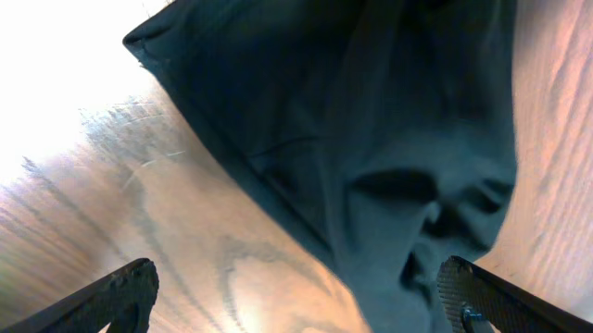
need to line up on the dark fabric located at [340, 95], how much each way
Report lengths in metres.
0.021 to the right; 0.039 up

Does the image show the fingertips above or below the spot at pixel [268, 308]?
above

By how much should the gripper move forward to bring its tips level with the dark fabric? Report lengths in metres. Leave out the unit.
0.074

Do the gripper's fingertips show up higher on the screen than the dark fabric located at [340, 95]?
no

